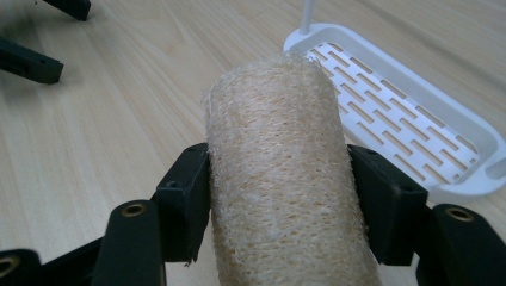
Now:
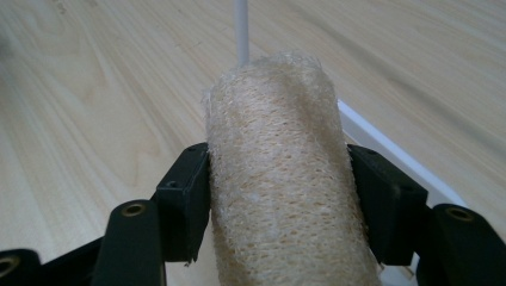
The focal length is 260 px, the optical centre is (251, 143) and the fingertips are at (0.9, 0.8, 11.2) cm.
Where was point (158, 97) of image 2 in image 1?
[228, 52]
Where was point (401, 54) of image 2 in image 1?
[436, 25]
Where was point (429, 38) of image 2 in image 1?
[461, 13]
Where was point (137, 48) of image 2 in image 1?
[208, 15]
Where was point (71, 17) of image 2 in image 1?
out of view
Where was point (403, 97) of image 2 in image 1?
[439, 58]
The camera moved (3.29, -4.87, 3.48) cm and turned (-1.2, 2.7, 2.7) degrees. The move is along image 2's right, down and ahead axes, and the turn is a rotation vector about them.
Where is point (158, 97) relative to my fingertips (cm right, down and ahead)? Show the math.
Match in image 1: (228, 52)
Lens distortion: small
Corrected for the turn = (228, 52) rotated by (1.2, -2.7, -2.7) degrees = (211, 47)
Disparity in x = 211 - 158 = 53 px
Pixels from centre = 211 - 251 = -40 px
Depth = (focal length * move right - pixels from centre * move ahead) / disparity = (260 * 3.29 - (-40) * 3.48) / 53 = (855.4 - (-139.2)) / 53 = 994.6 / 53 = 18.8 cm
Right of the camera = (x - centre x) * depth / focal length = (158 - 251) * 18.8 / 260 = -6.7 cm
Down from the camera = (y - centre y) * depth / focal length = (97 - 143) * 18.8 / 260 = -3.3 cm
Offset = (right, down, depth) - fingertips = (-6.7, -3.3, 18.8) - (0.9, 0.8, 11.2) = (-7.6, -4.1, 7.6) cm
Between the fingers? no
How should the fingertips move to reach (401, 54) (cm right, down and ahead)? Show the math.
Match in image 1: (436, 25)
Lens distortion: small
Corrected for the turn = (436, 25) rotated by (1.2, -2.7, -2.7) degrees = (414, 14)
Disparity in y = 14 - 54 = -40 px
Pixels from centre = 14 - 143 = -129 px
Depth = (focal length * move down - pixels from centre * move ahead) / disparity = (260 * (-4.87) - (-129) * 3.48) / (-40) = (-1266.2 - (-448.92)) / (-40) = -817.28 / (-40) = 20.4 cm
Right of the camera: about 11.8 cm
Down from the camera: about -7.2 cm
Offset = (right, down, depth) - fingertips = (11.8, -7.2, 20.4) - (0.9, 0.8, 11.2) = (10.9, -8.0, 9.2) cm
Between the fingers? no
